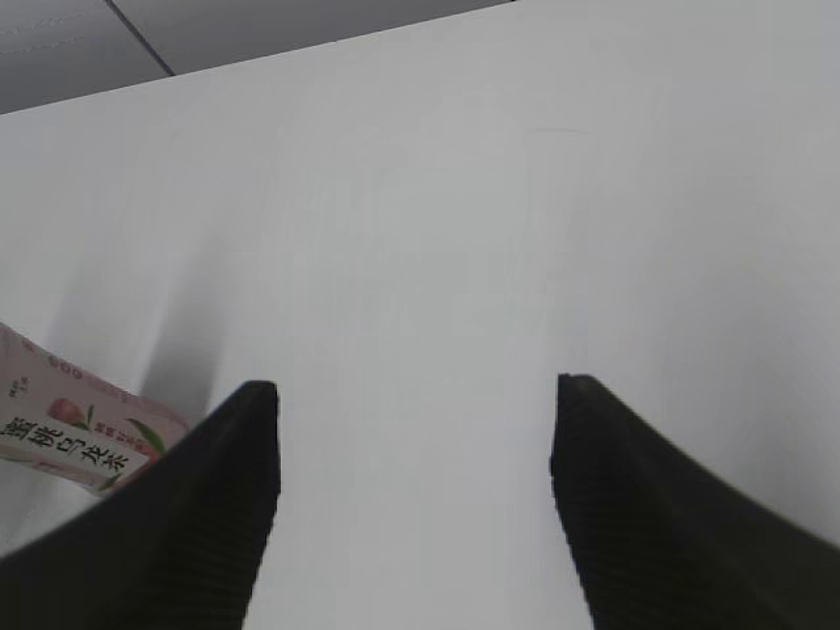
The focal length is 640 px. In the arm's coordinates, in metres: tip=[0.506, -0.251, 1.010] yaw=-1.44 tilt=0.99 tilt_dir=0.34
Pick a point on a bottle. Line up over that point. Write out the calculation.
Bottle: pixel (78, 440)
Where the gripper would land: (552, 573)
Error right in the image ≈ -0.222 m
Error up in the image ≈ 0.063 m
Image right, in the arm's axes = (cos(yaw), sin(yaw)) = (cos(-1.44), sin(-1.44)) = (0.130, -0.991)
Image up, in the arm's axes = (-sin(yaw), cos(yaw)) = (0.991, 0.130)
Move = error right × image right + error up × image up = -0.222 × (0.130, -0.991) + 0.063 × (0.991, 0.130) = (0.034, 0.228) m
Goal = tip + move = (0.506, -0.251) + (0.034, 0.228) = (0.540, -0.023) m
Length of the move = √(0.034² + 0.228²) = 0.231 m
Lined up to begin with (within 0.02 m)? 0.231 ≥ 0.02, so no
